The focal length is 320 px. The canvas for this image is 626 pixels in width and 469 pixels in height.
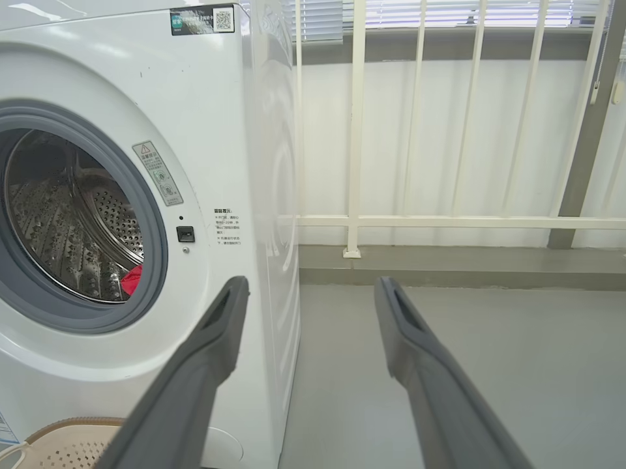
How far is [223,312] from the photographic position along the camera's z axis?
0.085m

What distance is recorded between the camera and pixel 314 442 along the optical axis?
590 mm

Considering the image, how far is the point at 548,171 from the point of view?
1172 millimetres

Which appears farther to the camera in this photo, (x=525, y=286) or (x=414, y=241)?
(x=414, y=241)

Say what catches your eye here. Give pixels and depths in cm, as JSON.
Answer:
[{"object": "dark post", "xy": [591, 117], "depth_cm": 107.4}, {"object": "low grey kerb", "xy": [503, 267], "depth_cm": 109.6}, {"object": "pale wall", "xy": [392, 131], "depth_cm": 111.6}]

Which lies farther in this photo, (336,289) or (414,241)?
(414,241)

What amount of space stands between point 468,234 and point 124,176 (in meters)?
1.213

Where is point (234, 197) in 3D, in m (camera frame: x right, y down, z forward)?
(-0.090, -0.042, 0.357)

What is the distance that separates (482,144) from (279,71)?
3.051 ft

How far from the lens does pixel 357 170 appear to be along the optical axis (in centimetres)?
108.2

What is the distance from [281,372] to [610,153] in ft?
4.388

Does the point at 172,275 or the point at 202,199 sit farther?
the point at 172,275

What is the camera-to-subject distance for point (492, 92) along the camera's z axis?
1.079 meters

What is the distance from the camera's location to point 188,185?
370mm

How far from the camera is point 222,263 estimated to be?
1.265 feet

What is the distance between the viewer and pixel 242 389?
44.9 centimetres

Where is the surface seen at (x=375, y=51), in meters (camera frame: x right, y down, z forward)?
(0.204, -0.597, 1.032)

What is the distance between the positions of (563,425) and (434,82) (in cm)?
99.0
